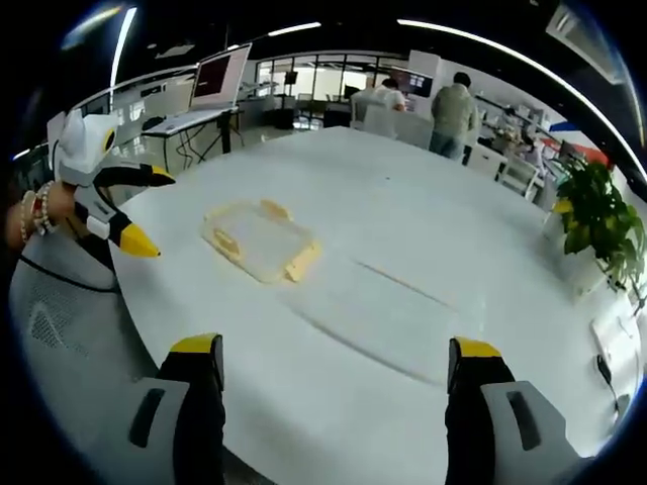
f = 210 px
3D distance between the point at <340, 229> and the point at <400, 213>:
14 centimetres
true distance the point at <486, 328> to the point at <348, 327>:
19 centimetres
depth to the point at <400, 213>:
40 centimetres
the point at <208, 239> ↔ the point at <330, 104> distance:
443 centimetres
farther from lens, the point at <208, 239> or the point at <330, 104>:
the point at <330, 104>
